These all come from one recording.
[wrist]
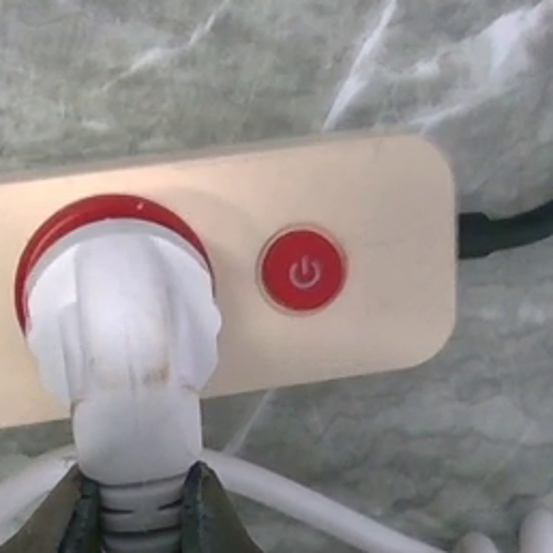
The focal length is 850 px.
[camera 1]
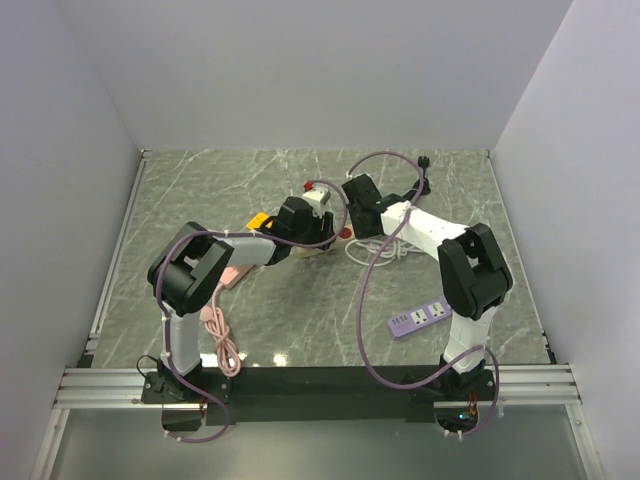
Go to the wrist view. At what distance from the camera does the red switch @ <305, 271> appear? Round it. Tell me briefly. Depth: 16 cm.
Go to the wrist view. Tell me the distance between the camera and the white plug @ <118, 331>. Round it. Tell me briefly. Roughly 13 cm from the viewpoint.
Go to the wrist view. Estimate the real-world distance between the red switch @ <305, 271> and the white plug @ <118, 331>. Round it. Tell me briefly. roughly 5 cm
